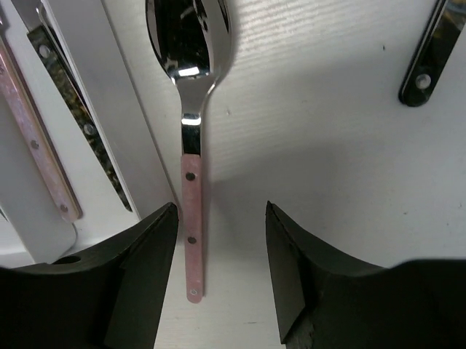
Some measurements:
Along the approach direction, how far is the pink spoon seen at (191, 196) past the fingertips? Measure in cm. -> 2 cm ahead.
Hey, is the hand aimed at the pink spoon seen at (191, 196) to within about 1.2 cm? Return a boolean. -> false
